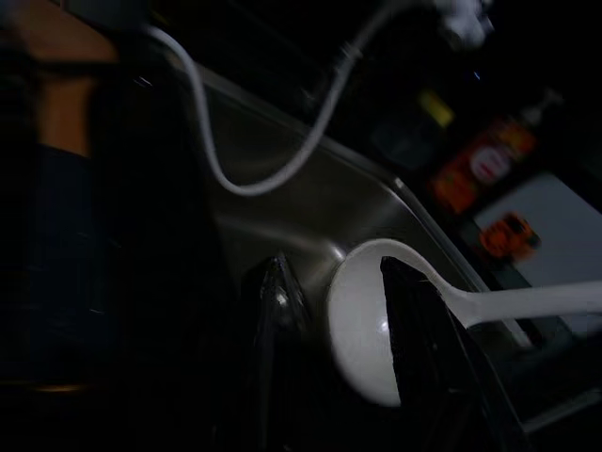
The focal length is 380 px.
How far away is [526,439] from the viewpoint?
60 mm

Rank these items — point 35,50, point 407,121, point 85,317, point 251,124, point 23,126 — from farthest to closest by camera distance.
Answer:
1. point 407,121
2. point 251,124
3. point 35,50
4. point 23,126
5. point 85,317

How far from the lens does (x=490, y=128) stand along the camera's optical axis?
718mm

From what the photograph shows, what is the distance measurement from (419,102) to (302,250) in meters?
0.363

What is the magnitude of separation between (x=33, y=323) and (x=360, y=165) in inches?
24.06

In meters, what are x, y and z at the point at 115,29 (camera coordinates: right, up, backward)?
(-0.155, 0.166, -0.307)

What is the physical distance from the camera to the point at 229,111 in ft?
1.607

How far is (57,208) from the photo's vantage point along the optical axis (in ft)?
0.514

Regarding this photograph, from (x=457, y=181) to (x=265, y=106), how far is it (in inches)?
17.12

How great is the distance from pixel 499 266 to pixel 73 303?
0.761 metres

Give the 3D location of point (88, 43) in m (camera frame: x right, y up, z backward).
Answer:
(-0.151, 0.132, -0.263)

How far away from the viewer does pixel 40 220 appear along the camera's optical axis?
14.8 centimetres

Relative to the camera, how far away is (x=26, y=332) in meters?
0.122

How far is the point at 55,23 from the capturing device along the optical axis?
9.95 inches

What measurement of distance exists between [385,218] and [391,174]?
9.4 cm

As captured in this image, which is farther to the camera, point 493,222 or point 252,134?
point 493,222

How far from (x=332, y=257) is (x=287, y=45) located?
0.400 meters

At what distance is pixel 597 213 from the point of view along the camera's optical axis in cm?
66.6

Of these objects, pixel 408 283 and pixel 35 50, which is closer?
pixel 408 283

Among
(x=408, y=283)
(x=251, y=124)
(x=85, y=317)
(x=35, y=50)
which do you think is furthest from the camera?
(x=251, y=124)

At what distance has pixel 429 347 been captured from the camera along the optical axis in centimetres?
7.4

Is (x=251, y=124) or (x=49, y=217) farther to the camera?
(x=251, y=124)

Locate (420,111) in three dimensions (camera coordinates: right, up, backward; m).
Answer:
(0.229, 0.224, -0.712)
